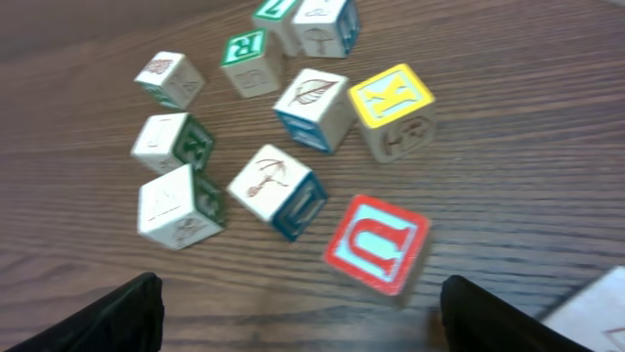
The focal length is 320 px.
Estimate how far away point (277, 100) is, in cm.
21.3
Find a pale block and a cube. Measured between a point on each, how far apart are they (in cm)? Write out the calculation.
Pale block: pixel (181, 216), depth: about 15.1 cm
Cube: pixel (276, 187), depth: about 14.0 cm
Gap in the image plane: about 4.9 cm
Depth gap = 15.1 - 14.0 = 1.1 cm
Total distance = sqrt(gap in the image plane^2 + depth gap^2) = sqrt(4.9^2 + 1.1^2) = 5.0 cm
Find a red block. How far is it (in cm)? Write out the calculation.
Pixel: (376, 250)
Opposite edges: (362, 283), (402, 209)
Apparent size = sqrt((402 - 362)^2 + (283 - 209)^2) = 84 px
True size: about 3.0 cm
Distance from the camera = focal length * true size / apparent size = 320 * 3.0 / 84 = 11.4 cm
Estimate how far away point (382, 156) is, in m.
0.156
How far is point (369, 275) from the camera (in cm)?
10.8
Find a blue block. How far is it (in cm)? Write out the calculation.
Pixel: (305, 203)
Opposite edges: (281, 232), (320, 184)
Apparent size = sqrt((320 - 281)^2 + (232 - 184)^2) = 62 px
True size: about 2.9 cm
Distance from the camera = focal length * true size / apparent size = 320 * 2.9 / 62 = 15.0 cm
